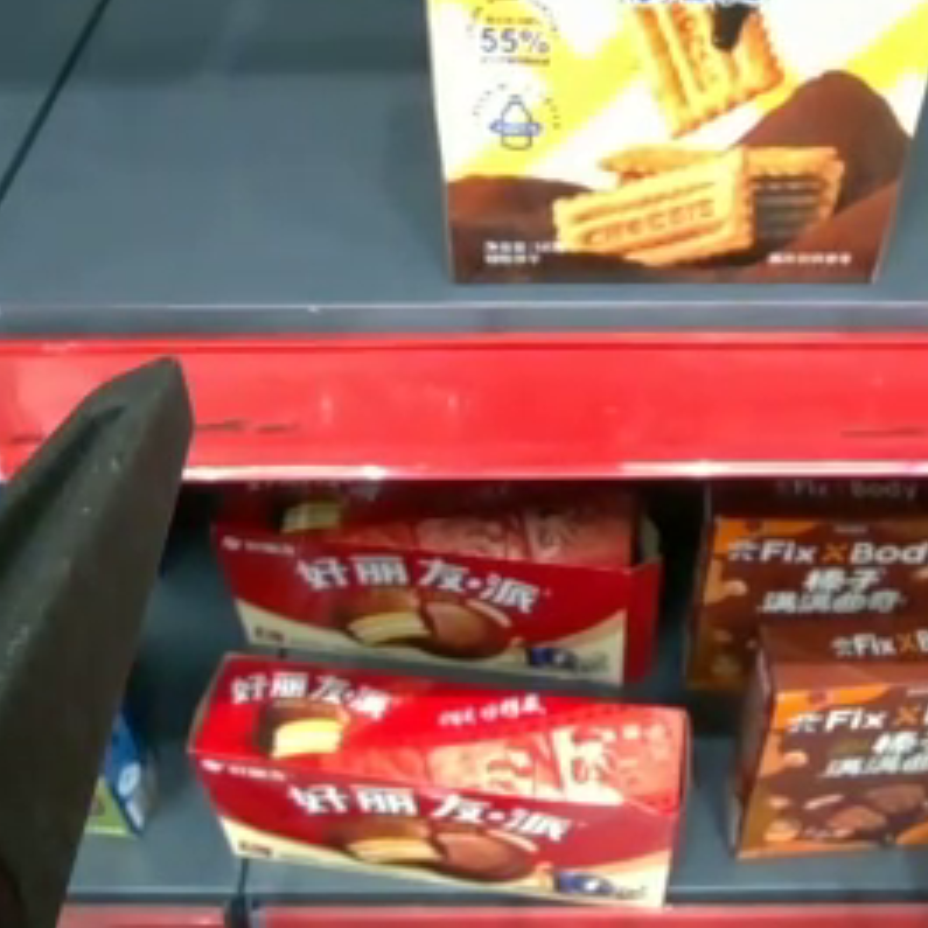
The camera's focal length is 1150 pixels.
the biscuit box located at (x=495, y=789) span ... 8.8 inches.
sensor-to-biscuit box located at (x=495, y=789) distance ... 19.9 inches.
